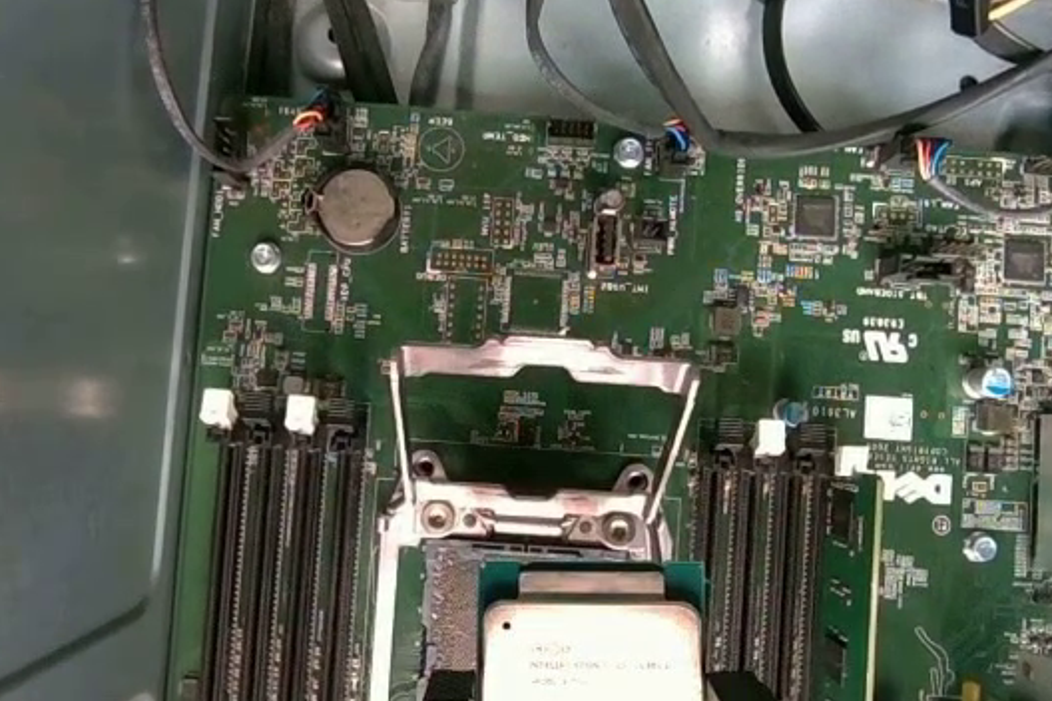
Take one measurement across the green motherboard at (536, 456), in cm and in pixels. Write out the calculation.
Actual span ≈ 22.5 cm
Endpoints: (188, 456), (1037, 456)
Span in the image = 1037 − 188 = 849 px
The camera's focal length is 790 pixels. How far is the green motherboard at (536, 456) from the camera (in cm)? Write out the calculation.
Depth = focal length × actual span / span in the image = 790 × 22.5 / 849 = 20.9 cm
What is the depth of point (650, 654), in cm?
13.1
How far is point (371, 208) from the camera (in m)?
0.204
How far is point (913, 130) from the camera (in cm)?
20.4
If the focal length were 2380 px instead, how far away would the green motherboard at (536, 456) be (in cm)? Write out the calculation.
Depth = focal length × actual span / span in the image = 2380 × 22.5 / 849 = 63.1 cm
